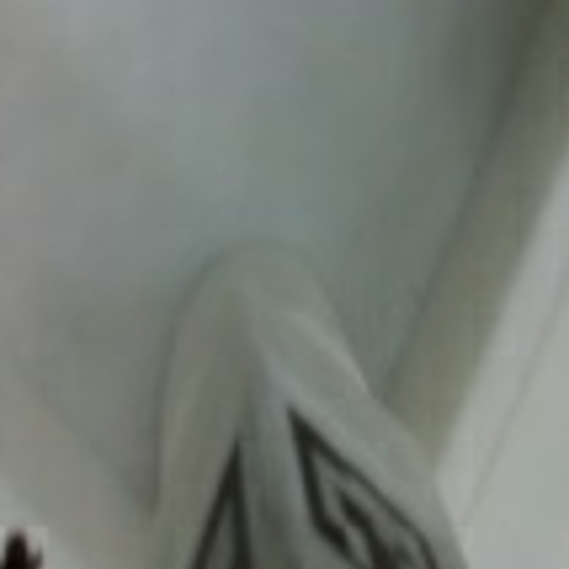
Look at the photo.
### What's the range from the camera to pixel (305,151)?
(1) 0.31 m
(2) 0.15 m
2

### Let me check the distance from pixel (268,220) to pixel (459,481).
(1) 0.07 m
(2) 0.03 m
(3) 0.04 m
3

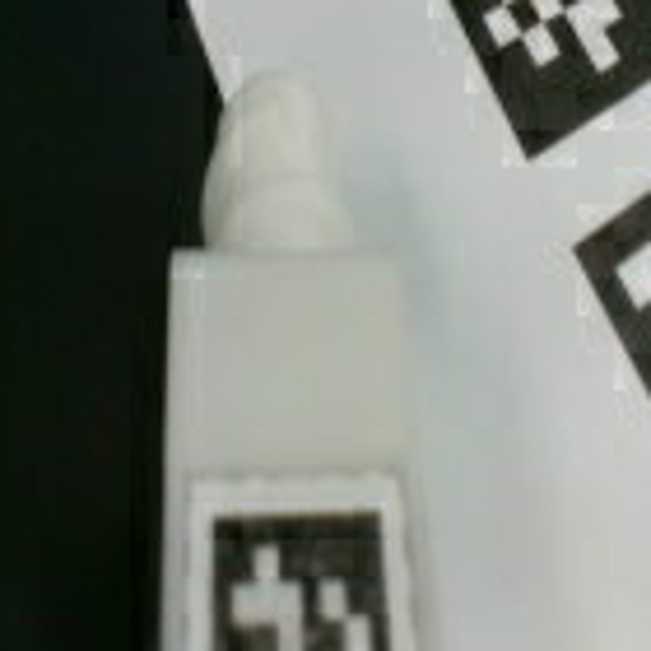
### What's the range from the camera to pixel (151,2)?
(1) 0.16 m
(2) 0.30 m
(3) 0.09 m
1

### Let me check the distance from pixel (262,188) to pixel (569,462).
(1) 0.12 m
(2) 0.06 m
2

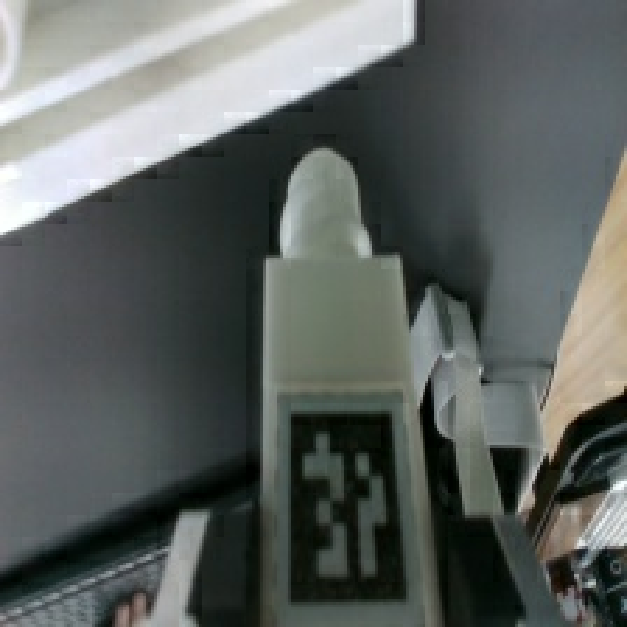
### What's the range from the camera to pixel (169,373)?
(1) 0.51 m
(2) 0.34 m
2

### Let me check the distance from pixel (169,373) to pixel (454,306).
(1) 0.45 m
(2) 0.89 m
(3) 0.23 m
(4) 1.78 m
3

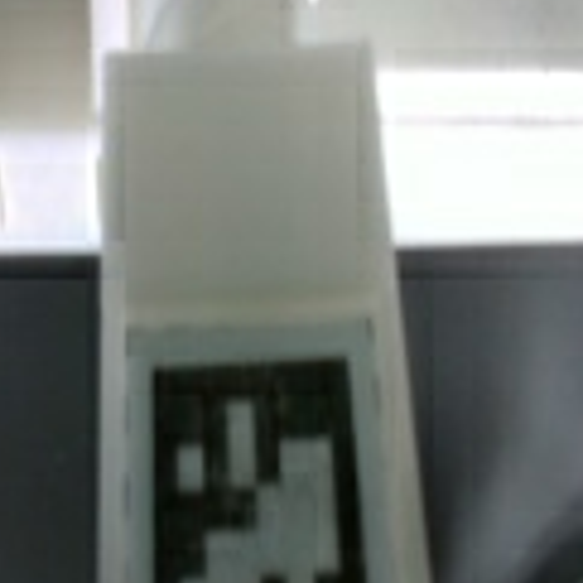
### What's the range from the camera to pixel (556,450)?
(1) 0.56 m
(2) 0.28 m
2

### Let me check the distance from pixel (556,450) to pixel (31,522).
(1) 1.78 m
(2) 0.19 m
(3) 0.39 m
(4) 0.84 m
2

